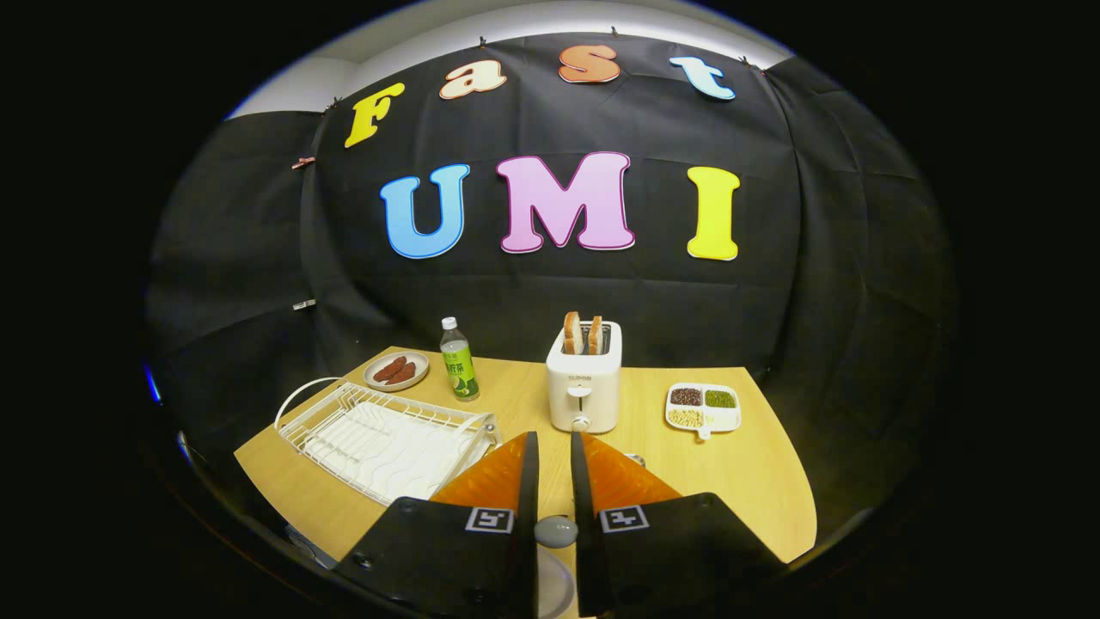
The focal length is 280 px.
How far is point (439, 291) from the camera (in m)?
0.78
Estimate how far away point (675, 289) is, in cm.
70.0
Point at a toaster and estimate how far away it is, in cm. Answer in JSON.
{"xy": [582, 375], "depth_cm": 41.2}
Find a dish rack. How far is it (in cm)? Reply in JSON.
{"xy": [395, 444], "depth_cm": 42.0}
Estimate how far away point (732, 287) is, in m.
0.68
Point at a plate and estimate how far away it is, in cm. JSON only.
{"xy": [414, 358], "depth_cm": 74.3}
